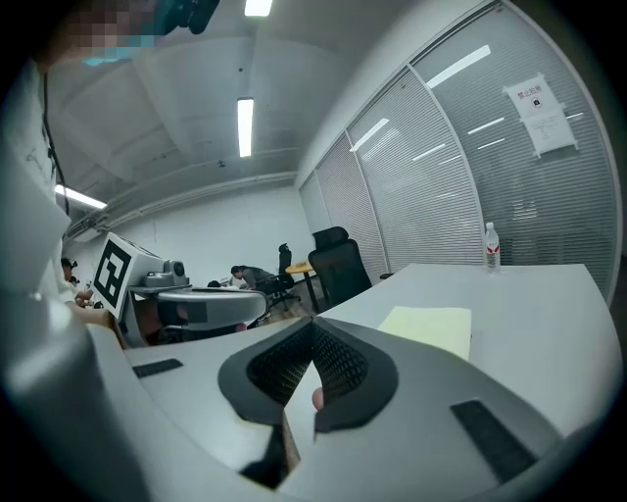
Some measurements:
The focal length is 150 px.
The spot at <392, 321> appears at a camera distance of 38.6 cm.
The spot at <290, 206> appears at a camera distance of 368.6 cm.
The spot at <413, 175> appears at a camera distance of 113.2 cm.
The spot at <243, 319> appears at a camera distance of 12.5 cm.
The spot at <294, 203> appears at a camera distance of 372.4 cm.
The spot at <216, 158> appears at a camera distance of 272.9 cm.
